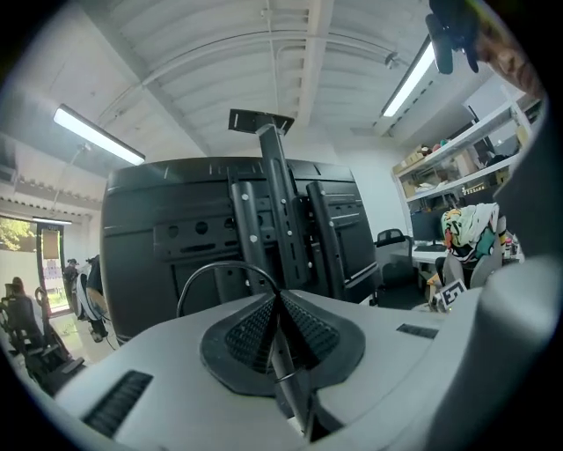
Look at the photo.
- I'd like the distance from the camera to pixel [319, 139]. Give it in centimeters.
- Close to 172.1 centimeters.
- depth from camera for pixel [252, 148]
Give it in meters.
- It's roughly 1.966 meters from the lens.
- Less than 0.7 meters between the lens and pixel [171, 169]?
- yes
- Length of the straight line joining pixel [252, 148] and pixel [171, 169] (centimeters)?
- My estimate is 189.2 centimeters.
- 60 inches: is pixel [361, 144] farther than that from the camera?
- yes
